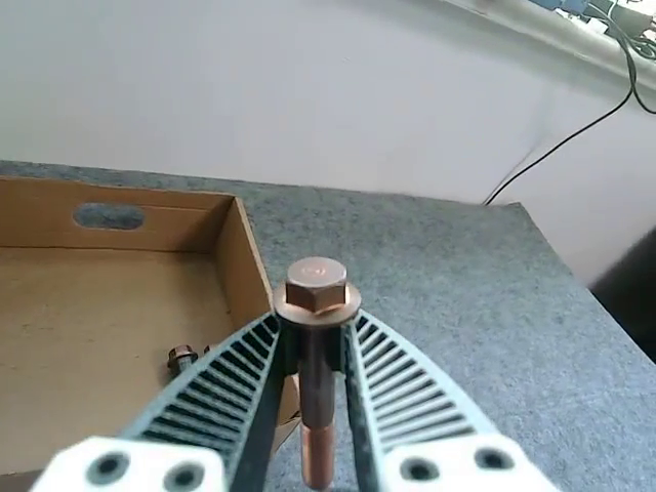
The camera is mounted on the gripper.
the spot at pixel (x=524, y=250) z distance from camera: 69.3 centimetres
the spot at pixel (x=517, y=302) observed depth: 57.8 centimetres
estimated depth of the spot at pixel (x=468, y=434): 8.0 centimetres
